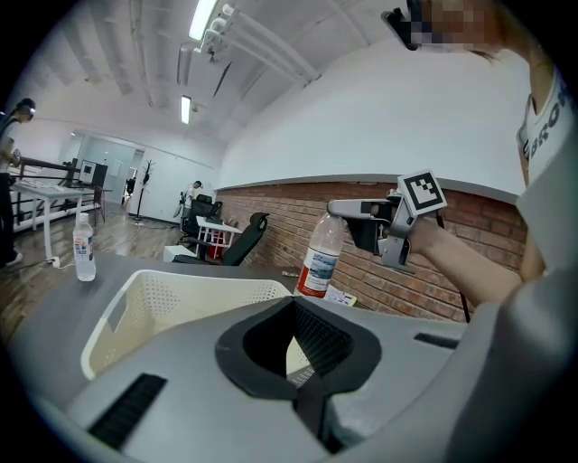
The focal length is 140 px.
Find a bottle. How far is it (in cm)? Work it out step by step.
Location: (321, 258)
Edge pixels: (306, 250), (337, 260)
Apparent size = sqrt((337 - 306)^2 + (260 - 250)^2) = 33 px
Physical size ≈ 6.3 cm
Depth = focal length * physical size / apparent size = 140 * 6.3 / 33 = 26.7 cm
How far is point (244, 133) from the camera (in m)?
2.747
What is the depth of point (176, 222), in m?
3.667
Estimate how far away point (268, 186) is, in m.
1.605
